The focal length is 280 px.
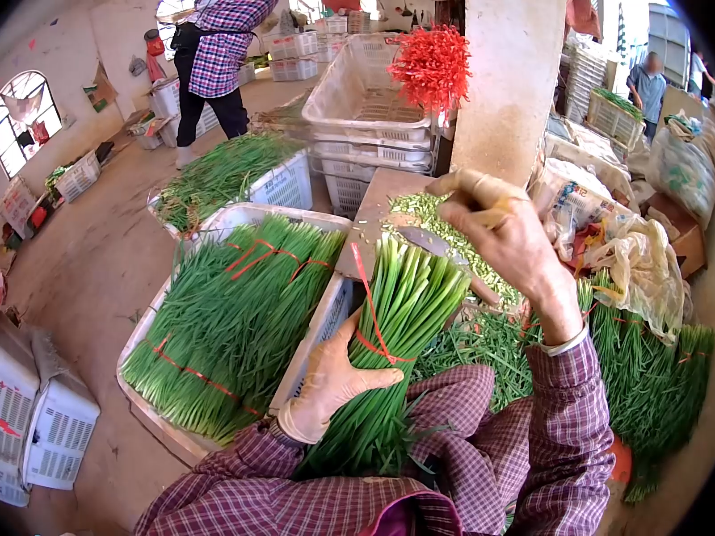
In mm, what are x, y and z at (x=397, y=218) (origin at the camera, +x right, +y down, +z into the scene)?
(102, -125, 688)

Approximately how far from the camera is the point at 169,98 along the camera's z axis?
5.713ft

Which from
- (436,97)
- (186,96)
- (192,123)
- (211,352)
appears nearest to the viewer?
(211,352)

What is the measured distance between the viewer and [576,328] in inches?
6.71

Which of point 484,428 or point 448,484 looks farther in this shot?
point 484,428

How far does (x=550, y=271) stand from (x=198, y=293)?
0.669 metres

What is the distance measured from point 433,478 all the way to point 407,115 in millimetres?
1451

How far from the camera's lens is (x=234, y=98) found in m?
1.115

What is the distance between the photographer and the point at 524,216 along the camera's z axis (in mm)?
188

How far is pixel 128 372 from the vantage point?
17.61 inches

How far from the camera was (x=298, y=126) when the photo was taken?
1.218m

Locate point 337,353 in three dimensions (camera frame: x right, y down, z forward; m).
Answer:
(-0.022, 0.098, 0.306)

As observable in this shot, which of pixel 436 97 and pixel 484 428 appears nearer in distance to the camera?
pixel 484 428

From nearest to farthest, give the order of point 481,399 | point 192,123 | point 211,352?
point 481,399, point 211,352, point 192,123

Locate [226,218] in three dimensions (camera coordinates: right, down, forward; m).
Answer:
(-0.422, -0.160, 0.811)

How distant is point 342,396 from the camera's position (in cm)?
28.1

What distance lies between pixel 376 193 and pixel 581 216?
3.709 ft

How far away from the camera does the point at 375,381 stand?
291 mm

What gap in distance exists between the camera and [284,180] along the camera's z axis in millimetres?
1043

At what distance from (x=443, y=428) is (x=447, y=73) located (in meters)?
0.763

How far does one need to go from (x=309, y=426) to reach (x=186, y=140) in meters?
1.758

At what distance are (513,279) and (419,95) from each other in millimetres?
576

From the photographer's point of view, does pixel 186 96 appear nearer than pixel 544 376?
No
